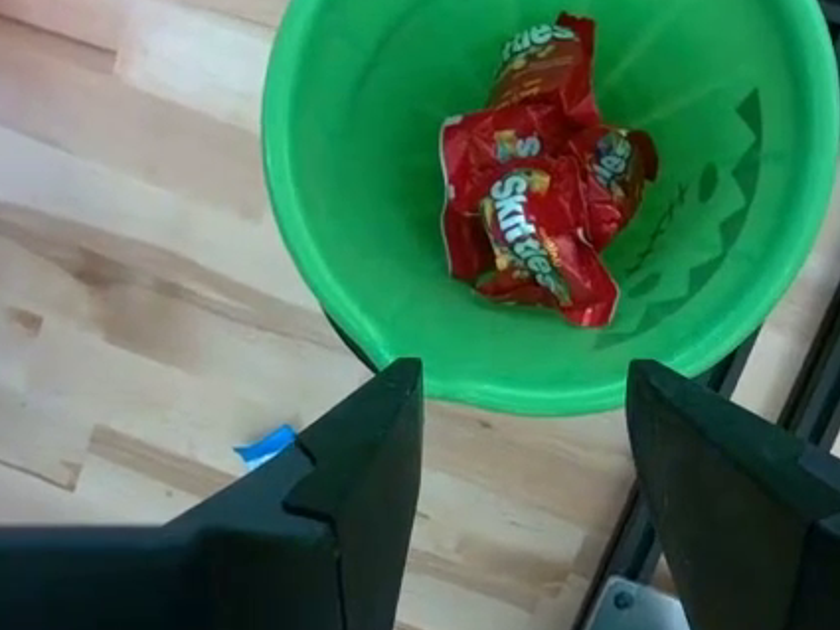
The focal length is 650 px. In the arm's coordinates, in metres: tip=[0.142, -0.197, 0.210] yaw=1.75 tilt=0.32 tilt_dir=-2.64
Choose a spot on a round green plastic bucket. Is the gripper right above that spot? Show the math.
Round green plastic bucket: pixel (714, 62)
Spot straight below the gripper: (547, 311)
Offset right in the image ≈ 0.057 m
Offset up in the image ≈ 0.090 m
Image right, in the arm's axes = (cos(yaw), sin(yaw)) = (cos(1.75), sin(1.75)) = (-0.178, 0.984)
Image up, in the arm's axes = (-sin(yaw), cos(yaw)) = (-0.984, -0.178)
Move = offset right × image right + offset up × image up = 0.057 × (-0.178, 0.984) + 0.090 × (-0.984, -0.178) = (-0.099, 0.040) m
Goal = tip + move = (0.142, -0.197) + (-0.099, 0.040) = (0.043, -0.157) m
Distance to move = √((-0.099)² + 0.040²) = 0.107 m
Lined up (within 0.02 m)? 0.107 ≥ 0.02, so no
